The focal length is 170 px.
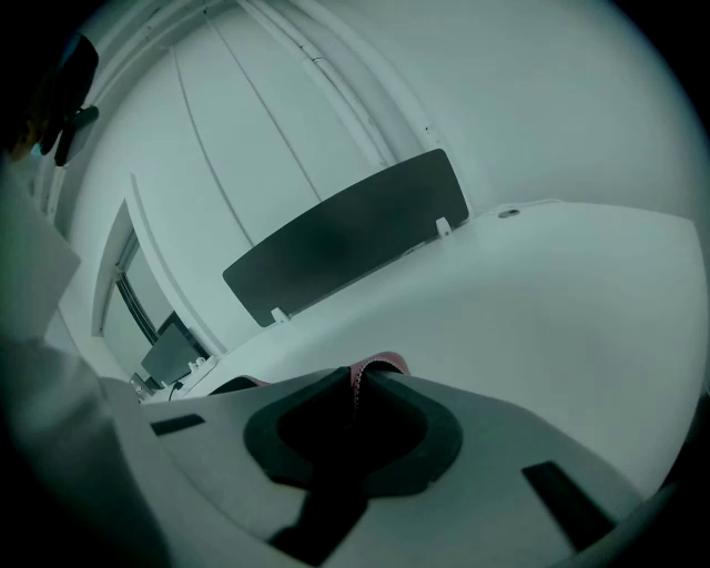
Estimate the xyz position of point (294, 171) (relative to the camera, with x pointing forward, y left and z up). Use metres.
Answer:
(0.518, 0.225, 0.408)

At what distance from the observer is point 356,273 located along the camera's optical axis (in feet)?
1.712

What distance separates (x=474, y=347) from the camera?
15.3 cm

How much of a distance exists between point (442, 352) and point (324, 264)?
0.409m

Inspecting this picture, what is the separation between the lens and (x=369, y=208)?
46.3 cm

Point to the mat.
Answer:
[383,361]

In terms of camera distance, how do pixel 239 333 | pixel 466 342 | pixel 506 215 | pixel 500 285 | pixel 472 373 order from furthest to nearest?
pixel 239 333, pixel 506 215, pixel 500 285, pixel 466 342, pixel 472 373

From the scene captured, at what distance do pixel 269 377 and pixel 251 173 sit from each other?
2.207ft

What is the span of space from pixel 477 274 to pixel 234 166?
83.4cm

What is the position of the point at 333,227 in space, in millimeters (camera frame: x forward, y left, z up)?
(472, 68, 164)

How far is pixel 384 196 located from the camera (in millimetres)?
455

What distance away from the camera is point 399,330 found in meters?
0.244

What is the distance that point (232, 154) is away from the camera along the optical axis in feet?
1.512

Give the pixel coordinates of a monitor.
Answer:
(168, 350)

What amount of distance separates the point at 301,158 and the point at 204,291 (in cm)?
69.3

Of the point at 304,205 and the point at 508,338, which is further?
the point at 304,205

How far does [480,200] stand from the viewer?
0.514 meters

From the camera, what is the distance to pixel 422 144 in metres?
0.472

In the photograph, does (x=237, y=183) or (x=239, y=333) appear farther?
(x=239, y=333)
